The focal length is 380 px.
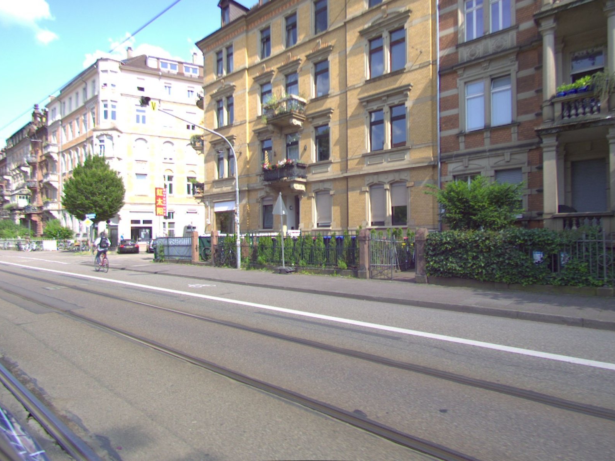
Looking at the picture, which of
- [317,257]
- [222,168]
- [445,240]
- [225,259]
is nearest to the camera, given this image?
[445,240]

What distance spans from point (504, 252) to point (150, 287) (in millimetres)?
10272

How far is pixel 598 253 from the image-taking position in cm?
838

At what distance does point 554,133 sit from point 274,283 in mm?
10193

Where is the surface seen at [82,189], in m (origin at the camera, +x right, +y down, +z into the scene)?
(-20.13, -3.60, 34.47)

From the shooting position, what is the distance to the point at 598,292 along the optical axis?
838 cm

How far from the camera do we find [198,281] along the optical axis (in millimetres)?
14219

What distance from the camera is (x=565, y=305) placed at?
753cm

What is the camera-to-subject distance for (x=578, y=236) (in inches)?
412

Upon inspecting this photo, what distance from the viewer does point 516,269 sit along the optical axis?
939cm

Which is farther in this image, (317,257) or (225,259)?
(225,259)

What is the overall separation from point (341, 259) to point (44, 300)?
344 inches

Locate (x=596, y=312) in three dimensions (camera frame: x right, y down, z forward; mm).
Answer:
(5164, 1419, 6824)

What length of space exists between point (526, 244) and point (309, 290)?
561 cm

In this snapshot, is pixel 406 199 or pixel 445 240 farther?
pixel 406 199

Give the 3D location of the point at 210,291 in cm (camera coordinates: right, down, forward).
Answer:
(-282, 172, 1116)

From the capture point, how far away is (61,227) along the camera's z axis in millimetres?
50946

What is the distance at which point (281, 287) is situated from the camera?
11543mm

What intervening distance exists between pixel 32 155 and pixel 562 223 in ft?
232

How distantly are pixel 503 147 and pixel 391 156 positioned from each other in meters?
4.95

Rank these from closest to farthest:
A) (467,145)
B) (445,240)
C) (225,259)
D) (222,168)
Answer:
(445,240) → (467,145) → (225,259) → (222,168)

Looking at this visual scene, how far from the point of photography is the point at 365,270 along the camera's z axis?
12.2 meters

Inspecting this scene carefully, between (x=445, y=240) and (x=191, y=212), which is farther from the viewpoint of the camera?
(x=191, y=212)
